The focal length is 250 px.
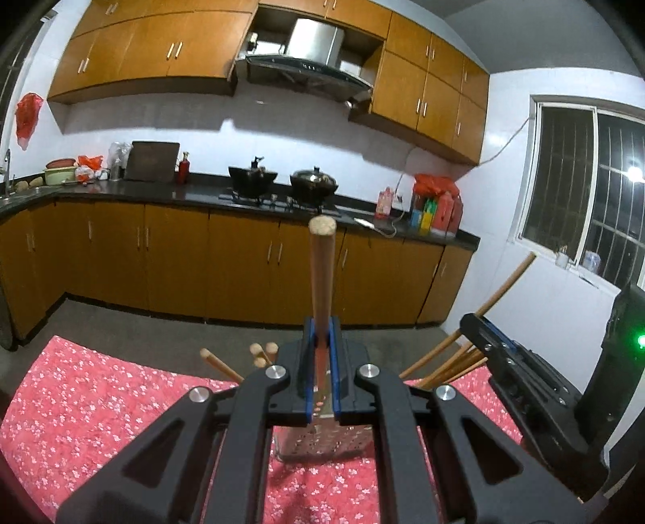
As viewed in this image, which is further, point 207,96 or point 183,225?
point 207,96

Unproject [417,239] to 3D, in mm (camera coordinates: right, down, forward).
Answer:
(650, -161, 1583)

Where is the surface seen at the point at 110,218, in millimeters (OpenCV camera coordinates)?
(-1192, -250, 1001)

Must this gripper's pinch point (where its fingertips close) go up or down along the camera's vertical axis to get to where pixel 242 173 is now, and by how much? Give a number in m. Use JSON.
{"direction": "up", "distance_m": 0.558}

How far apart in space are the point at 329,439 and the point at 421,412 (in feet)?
0.83

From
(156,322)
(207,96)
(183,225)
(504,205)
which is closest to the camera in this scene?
(183,225)

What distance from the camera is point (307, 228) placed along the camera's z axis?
1355mm

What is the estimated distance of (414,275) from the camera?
1.69m

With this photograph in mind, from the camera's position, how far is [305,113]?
1.62m

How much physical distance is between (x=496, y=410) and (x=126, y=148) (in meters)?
2.36

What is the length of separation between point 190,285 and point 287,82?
1.47 m

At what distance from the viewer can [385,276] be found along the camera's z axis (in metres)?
1.62

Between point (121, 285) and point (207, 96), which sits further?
point (207, 96)

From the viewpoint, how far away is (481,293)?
5.478 feet

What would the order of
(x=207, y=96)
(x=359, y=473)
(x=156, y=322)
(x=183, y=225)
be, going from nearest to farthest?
(x=359, y=473) → (x=183, y=225) → (x=156, y=322) → (x=207, y=96)

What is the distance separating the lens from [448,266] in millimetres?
1751

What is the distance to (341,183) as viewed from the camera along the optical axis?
1.89 meters

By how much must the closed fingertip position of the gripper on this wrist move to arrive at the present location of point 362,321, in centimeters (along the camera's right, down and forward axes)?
(29.1, 38.0, 159.3)

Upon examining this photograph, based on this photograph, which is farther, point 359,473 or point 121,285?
point 121,285

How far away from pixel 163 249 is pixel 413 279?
64.20 inches

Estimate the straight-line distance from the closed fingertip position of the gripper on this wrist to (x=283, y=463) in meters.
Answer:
0.29

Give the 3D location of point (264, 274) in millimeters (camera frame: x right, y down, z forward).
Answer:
(-327, 66, 1391)

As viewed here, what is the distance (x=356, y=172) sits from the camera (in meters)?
1.89

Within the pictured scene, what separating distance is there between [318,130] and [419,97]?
81.8cm

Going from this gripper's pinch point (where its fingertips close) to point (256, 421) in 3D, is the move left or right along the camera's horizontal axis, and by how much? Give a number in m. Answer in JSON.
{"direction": "left", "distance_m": 0.018}

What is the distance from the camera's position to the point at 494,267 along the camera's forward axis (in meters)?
1.59

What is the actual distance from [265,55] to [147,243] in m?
1.26
